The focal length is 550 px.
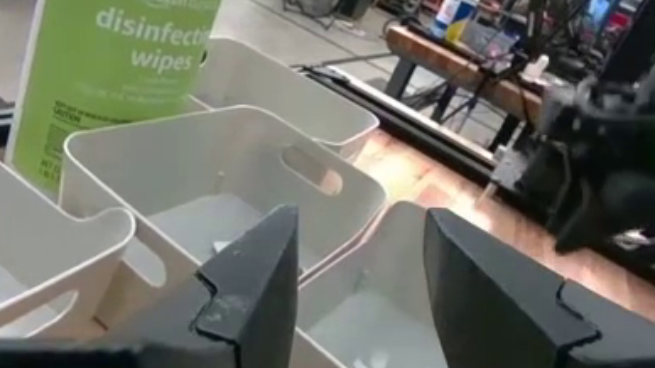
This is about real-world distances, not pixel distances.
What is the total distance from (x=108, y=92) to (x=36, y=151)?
66mm

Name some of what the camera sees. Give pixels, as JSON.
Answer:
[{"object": "bins", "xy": [353, 235]}]

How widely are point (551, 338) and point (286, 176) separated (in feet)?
1.250

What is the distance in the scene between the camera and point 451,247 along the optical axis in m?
0.091

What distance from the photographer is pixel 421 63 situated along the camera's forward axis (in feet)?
6.056

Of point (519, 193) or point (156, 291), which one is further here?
point (519, 193)

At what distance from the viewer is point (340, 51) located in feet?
13.554

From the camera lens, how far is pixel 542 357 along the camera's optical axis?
0.214 ft

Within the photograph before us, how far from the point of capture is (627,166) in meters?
0.401

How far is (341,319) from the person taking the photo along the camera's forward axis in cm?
38.0

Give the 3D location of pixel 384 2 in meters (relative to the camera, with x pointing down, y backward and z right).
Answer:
(-1.662, -4.911, 0.517)

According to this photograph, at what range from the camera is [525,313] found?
6.8 cm

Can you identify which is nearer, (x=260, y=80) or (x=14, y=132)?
(x=14, y=132)

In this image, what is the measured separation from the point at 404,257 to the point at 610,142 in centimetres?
17.3

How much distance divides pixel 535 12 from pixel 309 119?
1.433 metres

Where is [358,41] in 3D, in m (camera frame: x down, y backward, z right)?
(-1.236, -4.668, 0.270)

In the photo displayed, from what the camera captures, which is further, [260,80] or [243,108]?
[260,80]

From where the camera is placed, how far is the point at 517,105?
1.777 m
